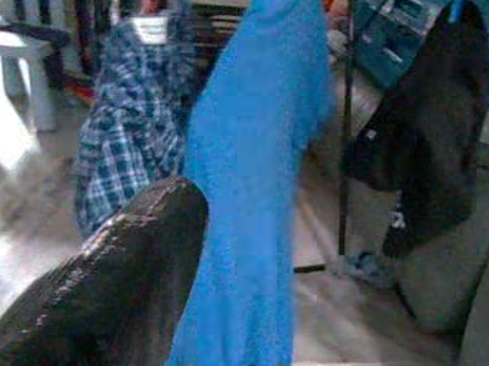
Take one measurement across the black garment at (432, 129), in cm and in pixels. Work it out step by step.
Actual size ~ 14.7 cm
Edges: (369, 121), (479, 136)
Apparent size = sqrt((479 - 369)**2 + (136 - 121)**2) = 111 px
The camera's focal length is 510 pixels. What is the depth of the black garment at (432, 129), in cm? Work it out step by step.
Distance = focal length * actual size / apparent size = 510 * 14.7 / 111 = 67.5 cm
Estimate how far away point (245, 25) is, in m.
0.52
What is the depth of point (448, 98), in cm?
62.5
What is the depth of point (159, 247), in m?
0.08
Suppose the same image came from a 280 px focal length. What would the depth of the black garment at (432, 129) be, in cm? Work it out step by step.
Distance = focal length * actual size / apparent size = 280 * 14.7 / 111 = 37.1 cm
